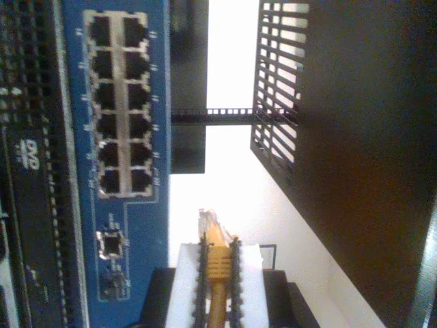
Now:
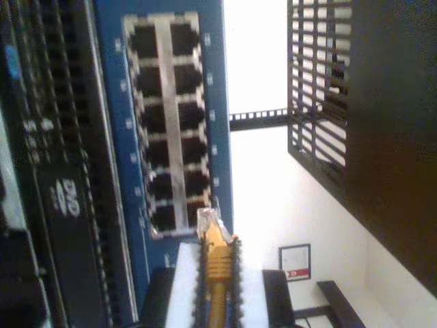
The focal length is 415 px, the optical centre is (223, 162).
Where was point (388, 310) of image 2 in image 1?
[346, 315]
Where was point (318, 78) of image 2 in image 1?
[279, 81]
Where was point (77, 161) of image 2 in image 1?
[39, 124]
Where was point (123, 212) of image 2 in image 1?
[75, 172]
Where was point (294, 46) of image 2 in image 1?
[262, 50]
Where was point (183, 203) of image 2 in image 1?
[127, 170]
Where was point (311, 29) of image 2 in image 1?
[276, 35]
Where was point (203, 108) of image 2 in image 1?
[148, 91]
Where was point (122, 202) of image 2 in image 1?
[75, 163]
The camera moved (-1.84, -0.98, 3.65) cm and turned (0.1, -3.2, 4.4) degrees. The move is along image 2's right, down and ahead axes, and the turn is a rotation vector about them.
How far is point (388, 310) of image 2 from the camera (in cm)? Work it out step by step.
In image 1: (346, 315)
Lens distortion: small
With the camera's turn undone = (346, 315) rotated by (-0.1, 3.2, -4.4) degrees = (383, 308)
Shift in x = 383 − 388 = -5 px, too small to triangulate
Estimated depth ≈ 328.6 cm
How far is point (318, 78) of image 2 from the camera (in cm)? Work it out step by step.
In image 1: (279, 81)
Lens distortion: small
With the camera's turn undone = (279, 81) rotated by (-0.1, 3.2, -4.4) degrees = (296, 76)
Shift in x = 296 − 318 = -22 px
Pixels from centre = 296 − 223 = 73 px
Depth = (focal length × move right − pixels from centre × move ahead) / shift = (415 × (-1.84) − 73 × 3.65) / (-22) = (-763.6 − 266.45) / (-22) = -1030.05 / (-22) = 46.8 cm
